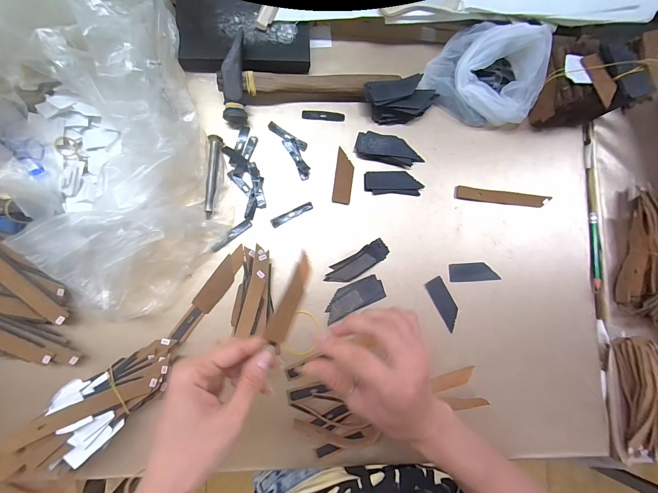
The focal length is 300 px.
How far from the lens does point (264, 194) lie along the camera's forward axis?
0.358 metres

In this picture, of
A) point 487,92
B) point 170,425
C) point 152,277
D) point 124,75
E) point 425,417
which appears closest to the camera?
point 170,425

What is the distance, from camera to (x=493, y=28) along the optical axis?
35.7 cm

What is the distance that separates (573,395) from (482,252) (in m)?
0.211

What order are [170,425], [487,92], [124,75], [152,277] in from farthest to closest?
[487,92], [152,277], [124,75], [170,425]

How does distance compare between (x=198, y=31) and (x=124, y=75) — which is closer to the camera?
(x=124, y=75)

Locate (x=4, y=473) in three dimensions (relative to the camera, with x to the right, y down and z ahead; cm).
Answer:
(-28.4, 19.9, 26.4)

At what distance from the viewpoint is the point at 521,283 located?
382 mm

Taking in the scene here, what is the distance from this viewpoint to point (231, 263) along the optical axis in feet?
1.127

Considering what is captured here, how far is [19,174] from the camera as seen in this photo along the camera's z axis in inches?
11.73

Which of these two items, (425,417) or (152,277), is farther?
(152,277)

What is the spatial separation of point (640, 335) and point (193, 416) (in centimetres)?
51.7

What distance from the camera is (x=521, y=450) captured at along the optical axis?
353 millimetres

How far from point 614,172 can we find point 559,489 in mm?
1383

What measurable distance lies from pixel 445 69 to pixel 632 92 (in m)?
0.206

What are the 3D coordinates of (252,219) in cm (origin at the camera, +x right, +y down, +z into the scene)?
(-8.9, -3.2, 35.4)

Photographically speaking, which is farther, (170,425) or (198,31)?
(198,31)

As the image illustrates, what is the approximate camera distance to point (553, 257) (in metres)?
0.390

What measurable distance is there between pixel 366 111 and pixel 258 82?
135 millimetres

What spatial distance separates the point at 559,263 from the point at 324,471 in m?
0.387

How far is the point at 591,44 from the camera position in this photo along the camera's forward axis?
0.362 meters

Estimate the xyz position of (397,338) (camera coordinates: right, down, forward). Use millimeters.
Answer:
(53, 71, 234)

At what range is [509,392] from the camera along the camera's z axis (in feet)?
1.207
